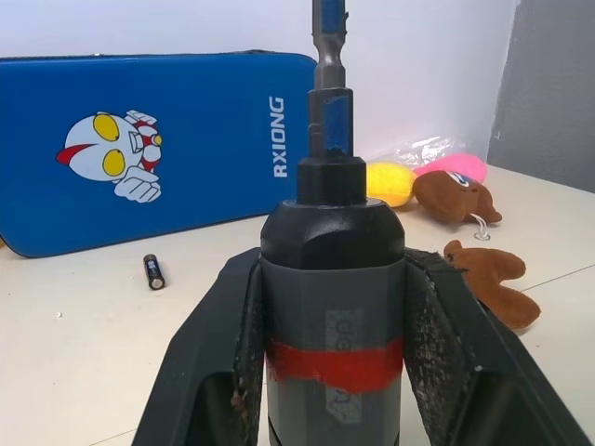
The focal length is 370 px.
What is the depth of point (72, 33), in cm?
44.4
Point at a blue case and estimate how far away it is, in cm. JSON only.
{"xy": [125, 148], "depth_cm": 38.0}
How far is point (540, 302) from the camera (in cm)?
30.2
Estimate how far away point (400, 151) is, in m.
0.696
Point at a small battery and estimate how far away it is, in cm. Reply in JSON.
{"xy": [155, 279], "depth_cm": 32.6}
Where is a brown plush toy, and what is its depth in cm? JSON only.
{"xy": [451, 197], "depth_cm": 43.0}
